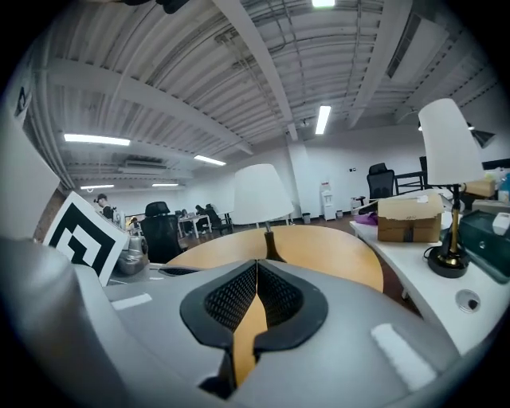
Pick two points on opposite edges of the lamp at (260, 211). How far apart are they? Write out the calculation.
Physical size ≈ 17.1 cm
Edges: (234, 210), (289, 213)
Size in pixels = √((289 - 234)² + (213 - 210)²) = 55 px
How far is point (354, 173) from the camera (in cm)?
305.8
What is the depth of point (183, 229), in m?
4.312
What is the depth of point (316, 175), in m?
3.518
